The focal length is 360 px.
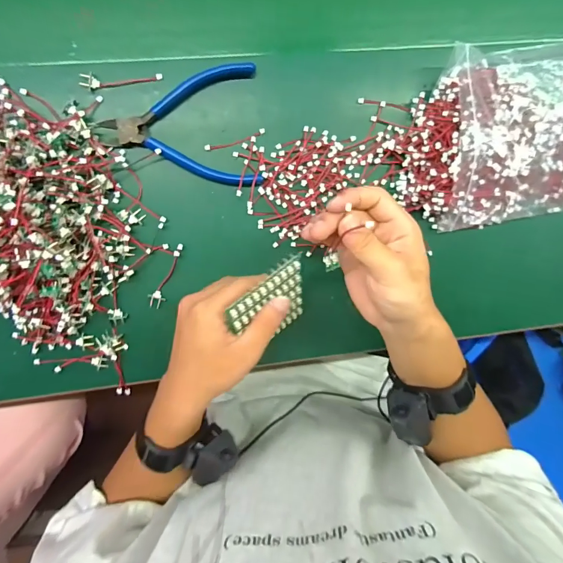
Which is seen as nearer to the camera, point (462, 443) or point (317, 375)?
point (462, 443)

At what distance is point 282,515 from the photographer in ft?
0.91

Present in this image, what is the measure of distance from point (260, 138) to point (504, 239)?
0.30m

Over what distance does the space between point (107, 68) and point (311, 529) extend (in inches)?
15.84

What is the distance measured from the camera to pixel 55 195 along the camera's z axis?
12.35 inches

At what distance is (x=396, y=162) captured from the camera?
0.36m

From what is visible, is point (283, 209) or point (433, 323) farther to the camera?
point (283, 209)

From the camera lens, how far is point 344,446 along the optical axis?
1.156 ft

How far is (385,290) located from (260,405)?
11.50 inches

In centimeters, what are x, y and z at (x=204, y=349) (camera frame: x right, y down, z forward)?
(-6.2, 5.4, 29.0)

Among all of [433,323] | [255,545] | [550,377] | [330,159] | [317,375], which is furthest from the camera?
[550,377]

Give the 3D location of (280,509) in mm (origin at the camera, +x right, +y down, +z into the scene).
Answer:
(-1, 178, 283)

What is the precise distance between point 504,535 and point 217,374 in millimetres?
247

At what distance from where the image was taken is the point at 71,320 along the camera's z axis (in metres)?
0.34

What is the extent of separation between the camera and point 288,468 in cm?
33.4

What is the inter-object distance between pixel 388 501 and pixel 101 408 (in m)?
0.55

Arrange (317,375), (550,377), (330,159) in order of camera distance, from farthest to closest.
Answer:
(550,377) > (317,375) > (330,159)

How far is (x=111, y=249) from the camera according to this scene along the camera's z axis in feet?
1.08

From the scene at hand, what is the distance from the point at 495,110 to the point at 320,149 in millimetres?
162

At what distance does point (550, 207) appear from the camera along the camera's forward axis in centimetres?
38.3

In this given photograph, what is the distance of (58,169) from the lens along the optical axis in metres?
0.31

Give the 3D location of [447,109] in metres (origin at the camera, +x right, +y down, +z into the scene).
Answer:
(0.156, -0.162, 0.343)

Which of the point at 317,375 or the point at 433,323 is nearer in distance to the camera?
the point at 433,323
